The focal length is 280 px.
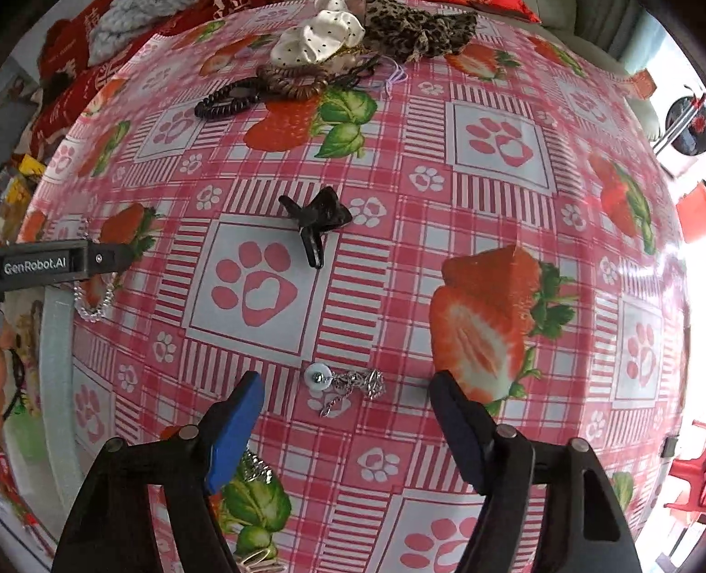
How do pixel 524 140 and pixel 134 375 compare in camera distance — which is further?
pixel 524 140

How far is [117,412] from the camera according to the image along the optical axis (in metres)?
0.124

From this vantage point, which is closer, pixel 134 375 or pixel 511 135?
pixel 134 375

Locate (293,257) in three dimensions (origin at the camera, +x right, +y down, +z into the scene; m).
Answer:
(-0.030, -0.015, 0.140)

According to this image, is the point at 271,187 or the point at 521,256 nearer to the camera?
the point at 521,256

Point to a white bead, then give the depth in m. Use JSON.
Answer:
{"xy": [318, 377], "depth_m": 0.117}

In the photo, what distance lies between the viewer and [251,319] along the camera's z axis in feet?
0.437

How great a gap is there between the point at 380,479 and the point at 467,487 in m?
0.045

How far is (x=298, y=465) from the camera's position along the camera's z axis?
114mm

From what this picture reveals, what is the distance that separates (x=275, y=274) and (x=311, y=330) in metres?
0.034

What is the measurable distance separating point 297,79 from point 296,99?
24 mm

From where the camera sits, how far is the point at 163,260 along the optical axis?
0.146 metres

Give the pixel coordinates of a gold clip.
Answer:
(258, 563)

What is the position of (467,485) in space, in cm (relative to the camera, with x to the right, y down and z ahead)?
(5.8, 9.7, 10.5)

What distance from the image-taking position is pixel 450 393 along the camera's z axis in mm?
92

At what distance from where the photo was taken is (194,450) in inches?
2.41

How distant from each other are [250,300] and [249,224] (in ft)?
0.143

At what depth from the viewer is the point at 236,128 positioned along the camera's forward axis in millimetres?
169

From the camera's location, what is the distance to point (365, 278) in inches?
5.31
